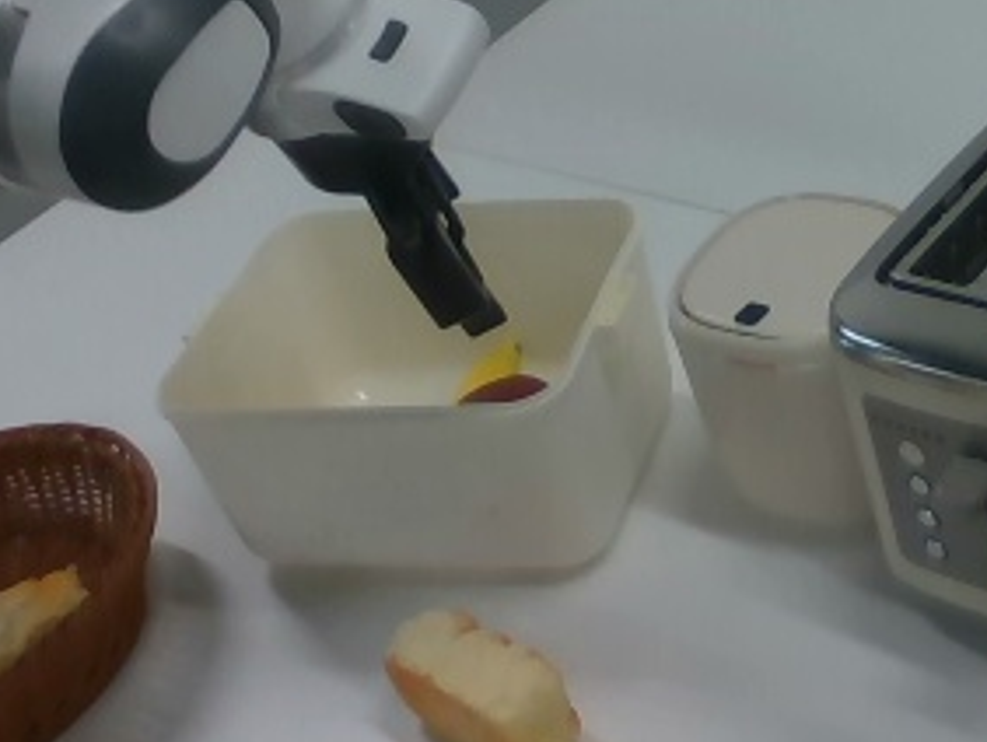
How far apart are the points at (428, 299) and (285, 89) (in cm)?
13.9
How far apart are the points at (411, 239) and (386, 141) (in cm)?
4.7
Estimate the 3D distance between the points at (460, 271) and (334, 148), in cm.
8.5
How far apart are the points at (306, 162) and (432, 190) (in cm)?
7.0
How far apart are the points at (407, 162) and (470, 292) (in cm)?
7.0
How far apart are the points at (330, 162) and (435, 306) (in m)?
0.088
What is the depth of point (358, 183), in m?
0.991
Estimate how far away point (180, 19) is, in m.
0.828
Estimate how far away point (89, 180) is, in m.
0.828
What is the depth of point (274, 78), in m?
0.919
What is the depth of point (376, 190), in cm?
99.7
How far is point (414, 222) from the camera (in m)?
0.997
